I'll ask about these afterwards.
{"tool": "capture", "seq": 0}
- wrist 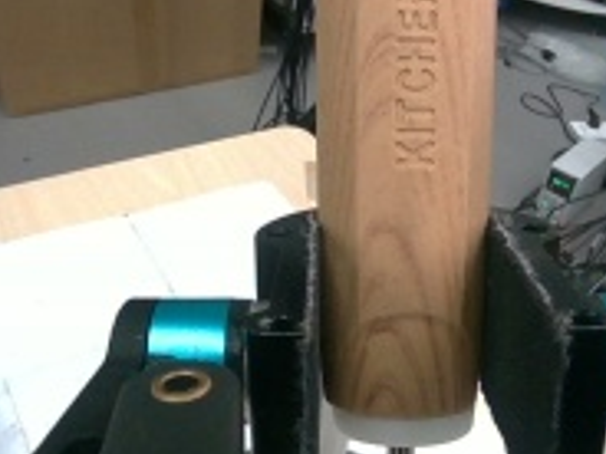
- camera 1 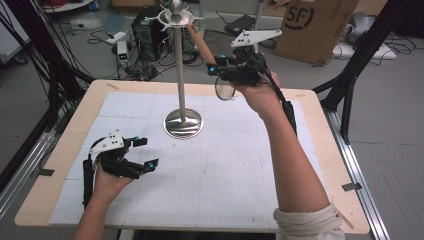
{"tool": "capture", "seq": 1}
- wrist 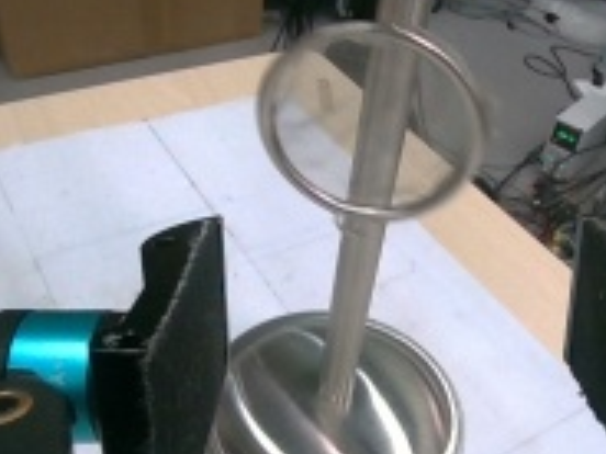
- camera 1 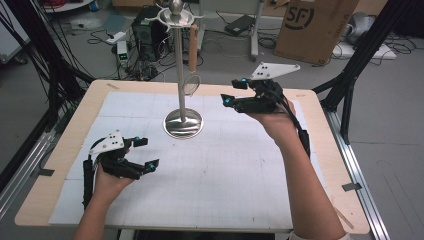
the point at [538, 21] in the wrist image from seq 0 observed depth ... 105.6 inches
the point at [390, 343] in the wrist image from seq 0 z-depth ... 3.7 inches
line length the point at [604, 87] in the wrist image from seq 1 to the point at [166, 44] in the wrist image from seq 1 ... 49.8 inches
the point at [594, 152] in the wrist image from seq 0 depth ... 66.9 inches
